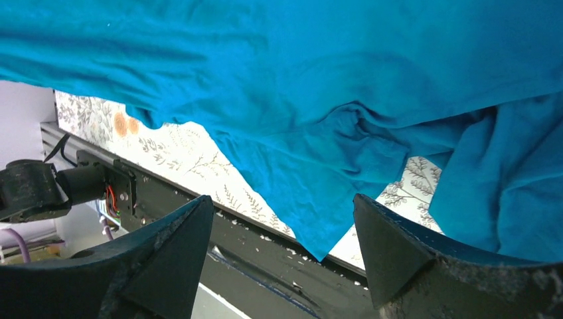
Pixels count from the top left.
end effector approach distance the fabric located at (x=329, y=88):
11.2 cm.
